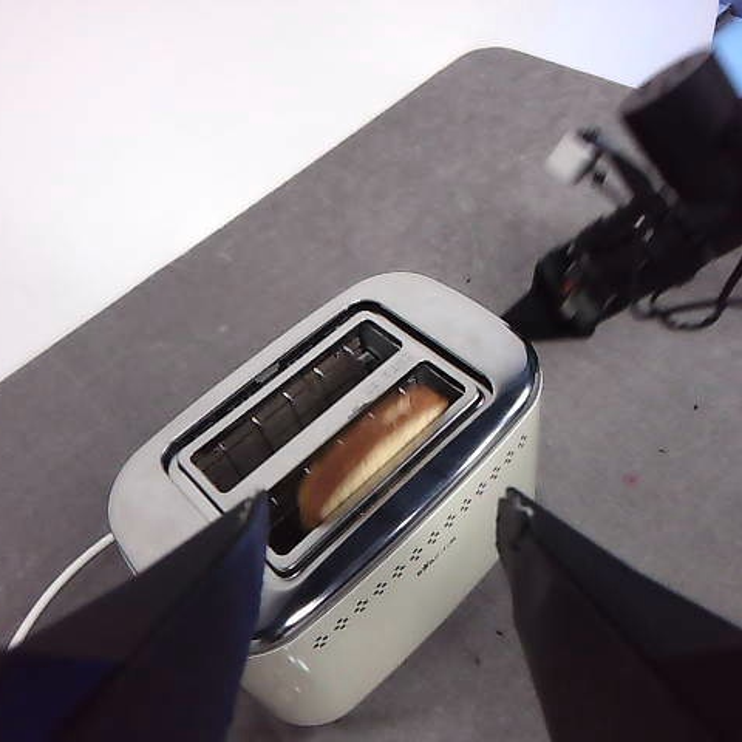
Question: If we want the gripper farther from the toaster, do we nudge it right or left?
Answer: Right

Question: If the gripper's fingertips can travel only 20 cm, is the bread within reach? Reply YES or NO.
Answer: NO

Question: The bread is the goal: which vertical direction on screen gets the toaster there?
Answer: Up

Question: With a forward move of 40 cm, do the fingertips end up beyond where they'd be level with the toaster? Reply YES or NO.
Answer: YES

